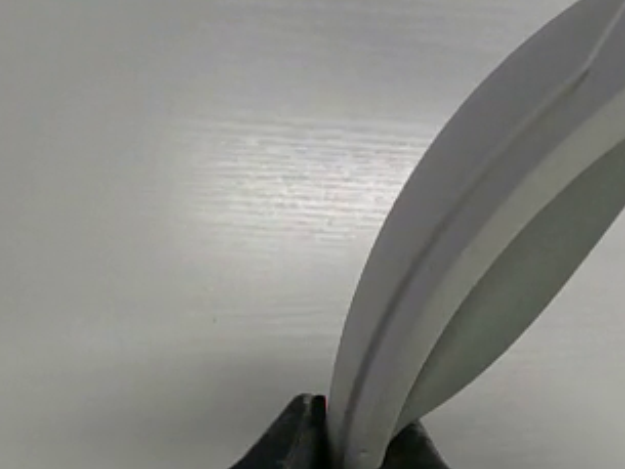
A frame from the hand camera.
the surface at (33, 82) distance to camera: 30.7 cm
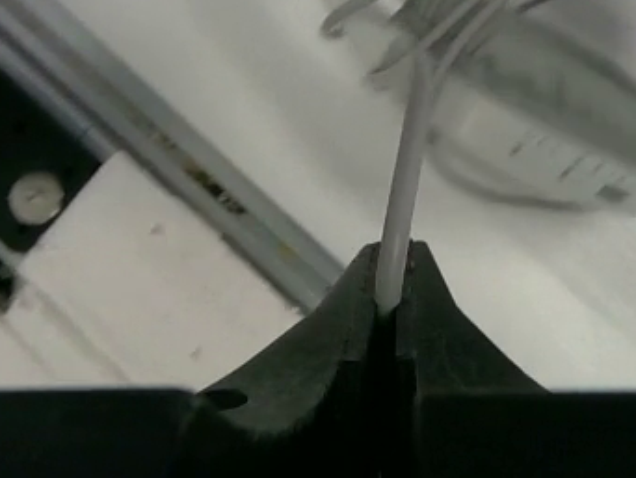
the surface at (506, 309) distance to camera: 37.1 cm
